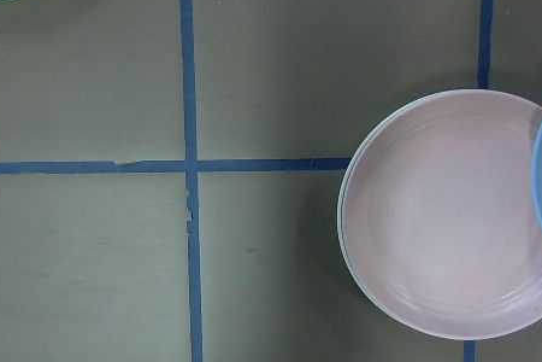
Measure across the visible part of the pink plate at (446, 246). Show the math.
Actual span ≈ 20.5 cm
Opposite edges: (426, 97), (474, 338)
Apparent span = √((474 − 426)² + (338 − 97)²) = 246 px
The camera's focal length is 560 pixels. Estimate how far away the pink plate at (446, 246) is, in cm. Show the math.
Depth = focal length × actual span / apparent span = 560 × 20.5 / 246 = 46.7 cm
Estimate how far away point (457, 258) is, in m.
0.476
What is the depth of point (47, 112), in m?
0.460
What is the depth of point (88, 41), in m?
0.453
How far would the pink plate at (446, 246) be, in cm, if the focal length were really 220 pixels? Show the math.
Depth = focal length × actual span / apparent span = 220 × 20.5 / 246 = 18.3 cm
